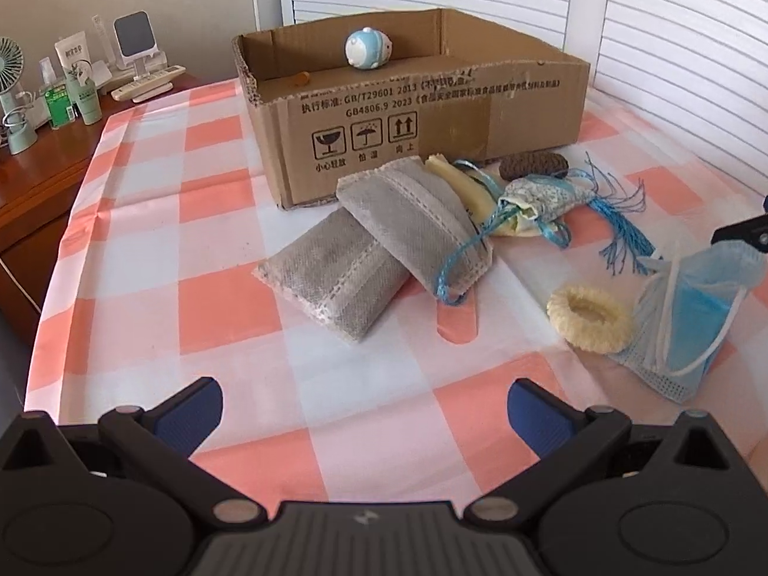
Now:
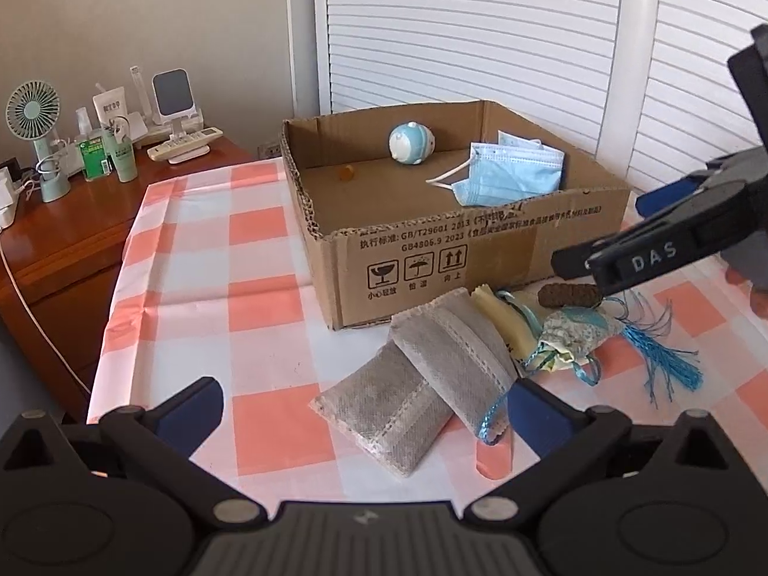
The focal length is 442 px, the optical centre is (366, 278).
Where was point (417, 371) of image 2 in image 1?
[366, 231]
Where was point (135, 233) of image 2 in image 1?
[94, 157]
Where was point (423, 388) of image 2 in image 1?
[373, 248]
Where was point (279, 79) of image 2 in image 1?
[243, 20]
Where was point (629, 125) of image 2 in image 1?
[593, 31]
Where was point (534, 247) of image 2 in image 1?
[490, 119]
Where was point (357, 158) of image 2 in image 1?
[314, 68]
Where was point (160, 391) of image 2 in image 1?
[108, 285]
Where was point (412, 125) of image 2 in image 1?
[367, 30]
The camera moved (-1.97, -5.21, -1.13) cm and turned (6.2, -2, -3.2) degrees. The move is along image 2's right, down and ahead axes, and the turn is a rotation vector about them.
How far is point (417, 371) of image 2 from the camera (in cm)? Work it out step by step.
In image 1: (366, 231)
Lens distortion: small
Without the rotation = (366, 231) rotated by (-6.2, 2, 3.2) degrees = (383, 279)
Shift in y = 279 - 371 = -92 px
Pixels from centre = 279 - 278 = 1 px
Depth = (focal length * move down - pixels from centre * move ahead) / shift = (442 * (-5.21) - 1 * (-1.13)) / (-92) = (-2302.82 - (-1.13)) / (-92) = -2301.69 / (-92) = 25.0 cm
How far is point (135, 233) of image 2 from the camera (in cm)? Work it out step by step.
In image 1: (94, 157)
Lens distortion: too large to triangulate
Depth: about 41.8 cm
